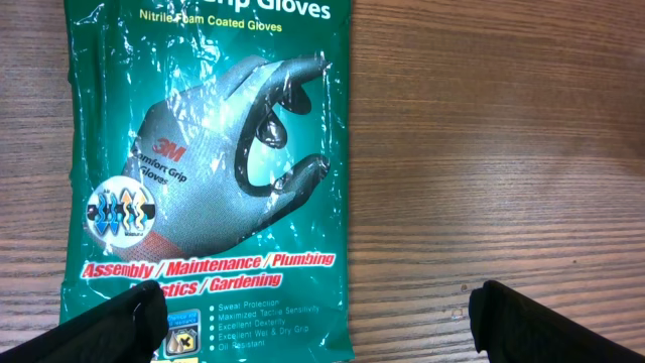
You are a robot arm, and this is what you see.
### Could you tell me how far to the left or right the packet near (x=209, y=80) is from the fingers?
Left: 2.1 inches

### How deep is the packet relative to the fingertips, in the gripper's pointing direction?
3.4 inches

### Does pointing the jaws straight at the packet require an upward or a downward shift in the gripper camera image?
Up

